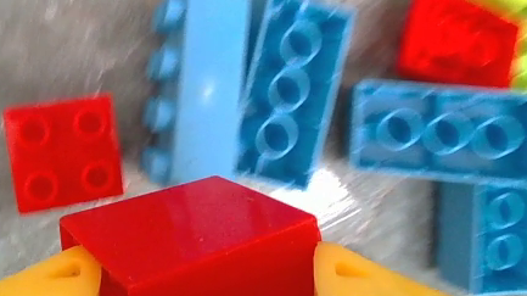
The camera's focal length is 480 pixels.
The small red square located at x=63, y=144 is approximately 3cm in width.
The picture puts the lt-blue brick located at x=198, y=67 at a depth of 14cm.
